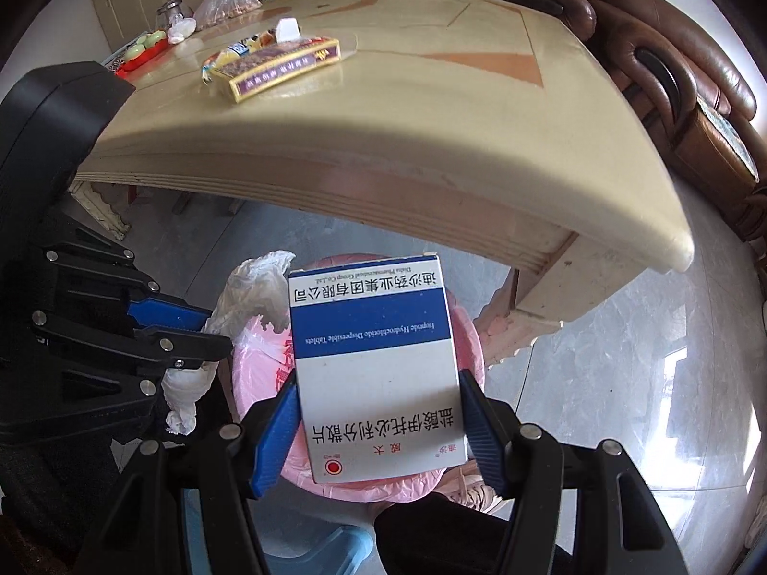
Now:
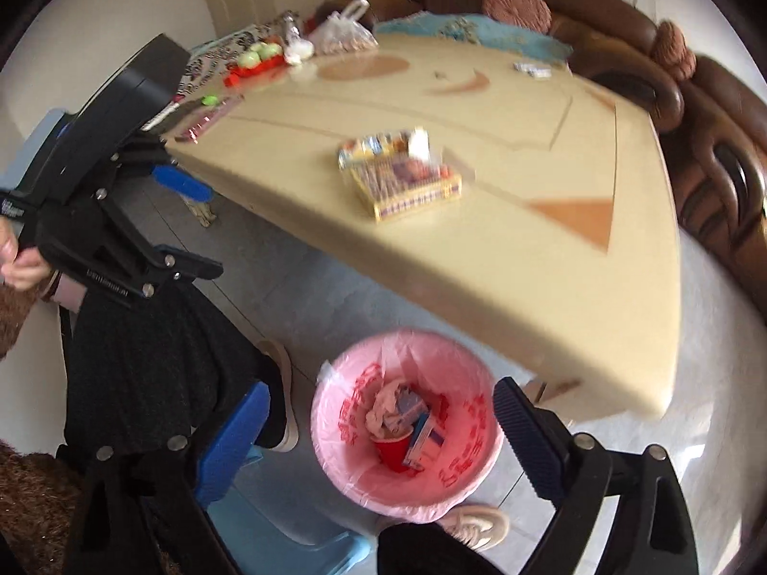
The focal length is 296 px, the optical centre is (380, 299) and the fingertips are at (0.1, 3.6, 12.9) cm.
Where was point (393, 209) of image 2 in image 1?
[254, 80]
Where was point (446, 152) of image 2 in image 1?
[321, 33]
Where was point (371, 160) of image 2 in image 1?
[235, 60]
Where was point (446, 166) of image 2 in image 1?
[319, 37]
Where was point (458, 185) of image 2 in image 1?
[336, 47]
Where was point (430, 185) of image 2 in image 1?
[299, 51]
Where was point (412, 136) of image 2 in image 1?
[278, 26]
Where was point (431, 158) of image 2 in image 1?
[302, 37]
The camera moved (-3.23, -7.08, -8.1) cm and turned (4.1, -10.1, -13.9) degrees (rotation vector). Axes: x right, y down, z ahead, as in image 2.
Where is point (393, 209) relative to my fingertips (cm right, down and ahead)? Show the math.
Match in image 1: (254, 80)
Lens distortion: too large to triangulate
Depth ≈ 24.9 cm
Right of the camera ≈ 1.1 cm
Down from the camera ≈ -7.9 cm
From the fingertips = (right, down, depth) − fingertips = (1.1, -7.9, 24.9) − (0.1, 3.6, 12.9) = (1.0, -11.5, 12.0) cm
Between the fingers? no
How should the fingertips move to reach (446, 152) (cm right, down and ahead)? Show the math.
Match in image 1: (321, 33)
Lens distortion: too large to triangulate
Depth ≈ 27.4 cm
Right of the camera ≈ 6.8 cm
Down from the camera ≈ -15.2 cm
From the fingertips = (right, down, depth) − fingertips = (6.8, -15.2, 27.4) − (0.1, 3.6, 12.9) = (6.7, -18.8, 14.5) cm
Between the fingers? no
